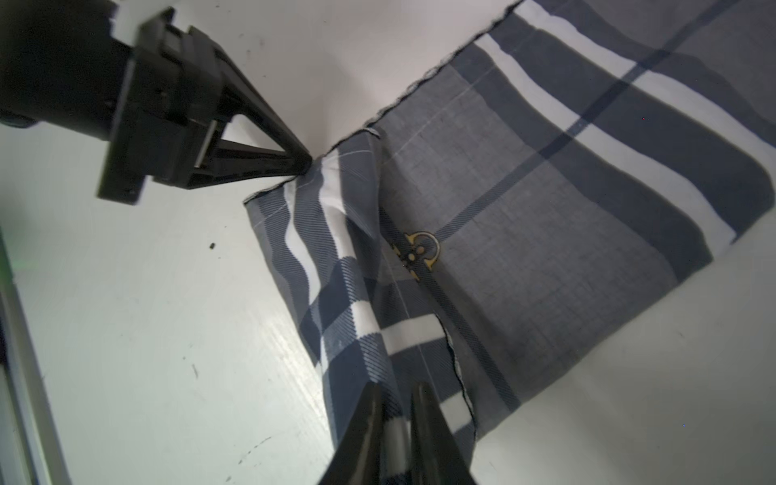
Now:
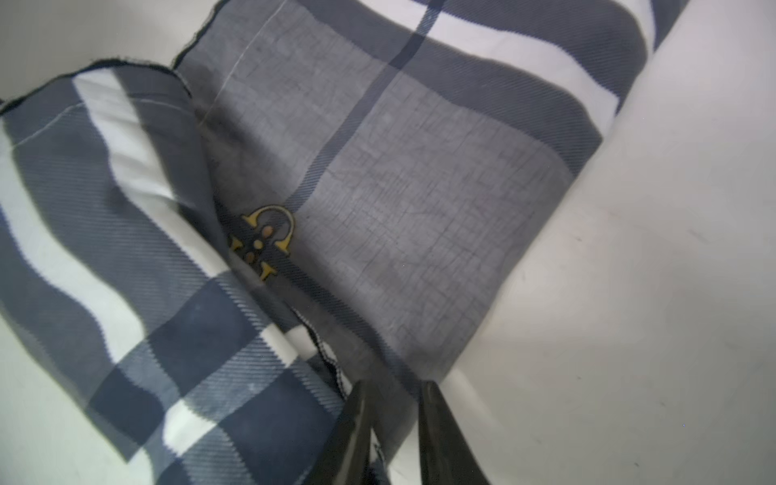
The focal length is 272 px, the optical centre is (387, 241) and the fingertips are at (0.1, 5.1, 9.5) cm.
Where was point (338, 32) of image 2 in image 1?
[502, 119]
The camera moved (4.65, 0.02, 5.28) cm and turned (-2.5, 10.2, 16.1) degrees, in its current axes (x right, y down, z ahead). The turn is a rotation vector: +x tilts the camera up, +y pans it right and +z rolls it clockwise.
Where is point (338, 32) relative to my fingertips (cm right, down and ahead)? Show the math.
Same point in image 1: (502, 119)
Lens distortion: small
Corrected for the turn = (502, 119) rotated by (2.5, -10.2, -16.1) degrees = (413, 90)
Disparity in x = 413 - 338 = 75 px
Pixels from centre = 413 - 387 = 26 px
Depth = (focal length * move right - pixels from centre * move ahead) / disparity = (272 * 4.65 - 26 * 5.28) / 75 = (1264.8 - 137.28) / 75 = 1127.52 / 75 = 15.0 cm
Right of the camera ~ -2.7 cm
Down from the camera ~ -10.8 cm
From the fingertips = (right, down, depth) - fingertips = (-2.7, -10.8, 15.0) - (0.1, 5.1, 9.5) = (-2.8, -15.9, 5.5) cm
Between the fingers? no
